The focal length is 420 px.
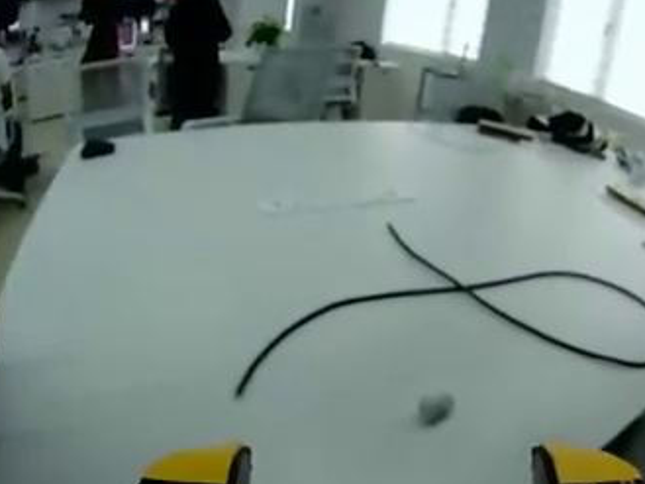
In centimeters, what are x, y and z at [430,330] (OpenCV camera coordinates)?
(12.5, 10.4, 46.6)

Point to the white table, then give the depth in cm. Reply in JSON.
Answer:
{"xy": [204, 281], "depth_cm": 53.0}

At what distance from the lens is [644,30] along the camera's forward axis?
1.733 m

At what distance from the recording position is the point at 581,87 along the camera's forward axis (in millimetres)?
2280

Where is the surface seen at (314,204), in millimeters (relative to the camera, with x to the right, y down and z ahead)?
(-15, -68, 752)

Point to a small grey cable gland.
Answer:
(434, 410)

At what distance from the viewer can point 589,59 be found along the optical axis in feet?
7.125

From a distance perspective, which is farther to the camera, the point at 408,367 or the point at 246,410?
the point at 408,367

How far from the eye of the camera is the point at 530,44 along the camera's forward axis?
8.384ft

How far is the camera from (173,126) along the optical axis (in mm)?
2729

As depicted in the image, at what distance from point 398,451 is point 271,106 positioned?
5.194ft

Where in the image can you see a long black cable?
(481, 296)

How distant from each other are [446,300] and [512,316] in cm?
9.1

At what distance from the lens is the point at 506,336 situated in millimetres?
459

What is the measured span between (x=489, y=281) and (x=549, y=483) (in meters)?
0.522

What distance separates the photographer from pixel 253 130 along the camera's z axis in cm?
117.7

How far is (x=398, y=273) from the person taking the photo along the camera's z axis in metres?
0.569

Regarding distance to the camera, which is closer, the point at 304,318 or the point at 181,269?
the point at 304,318

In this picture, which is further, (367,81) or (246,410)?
(367,81)

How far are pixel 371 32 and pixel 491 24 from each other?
1.756 metres
